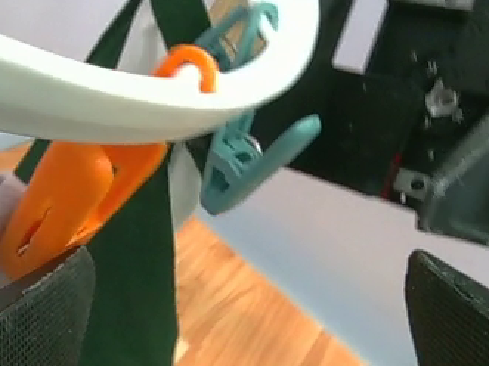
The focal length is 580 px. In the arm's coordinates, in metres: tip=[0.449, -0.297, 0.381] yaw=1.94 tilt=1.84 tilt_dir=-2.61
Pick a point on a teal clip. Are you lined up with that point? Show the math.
Teal clip: pixel (237, 167)
Spot straight below the gripper: below the picture
Error right in the picture ≈ -0.005 m
Error up in the picture ≈ 0.047 m
Picture right, in the arm's axes = (cos(yaw), sin(yaw)) = (cos(1.94), sin(1.94)) = (-0.361, 0.933)
Picture up, in the arm's axes = (-sin(yaw), cos(yaw)) = (-0.933, -0.361)
Move = error right × picture right + error up × picture up = -0.005 × (-0.361, 0.933) + 0.047 × (-0.933, -0.361) = (-0.042, -0.022) m
Target = tip + move = (0.449, -0.297) + (-0.042, -0.022) = (0.407, -0.319) m
Distance to move = √((-0.042)² + (-0.022)²) = 0.047 m
Lined up (within 0.02 m)? 0.047 ≥ 0.02, so no
